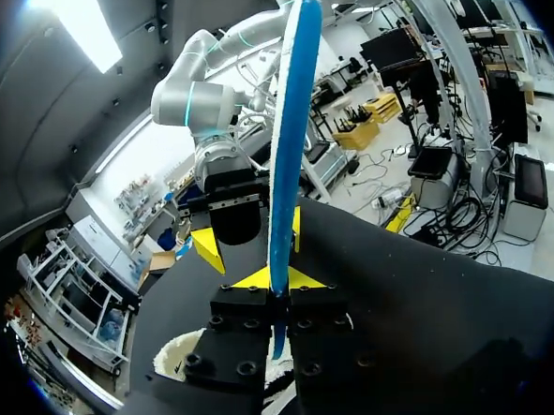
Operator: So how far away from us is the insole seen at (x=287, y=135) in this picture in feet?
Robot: 0.2 ft
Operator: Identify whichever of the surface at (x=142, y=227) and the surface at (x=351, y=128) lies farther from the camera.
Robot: The surface at (x=142, y=227)
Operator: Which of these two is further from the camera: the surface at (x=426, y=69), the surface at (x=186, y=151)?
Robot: The surface at (x=186, y=151)
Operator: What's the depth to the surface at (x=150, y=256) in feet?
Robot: 9.5 ft
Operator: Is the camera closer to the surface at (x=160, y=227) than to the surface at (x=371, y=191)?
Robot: No
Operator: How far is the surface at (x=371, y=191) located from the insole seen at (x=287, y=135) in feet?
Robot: 5.2 ft
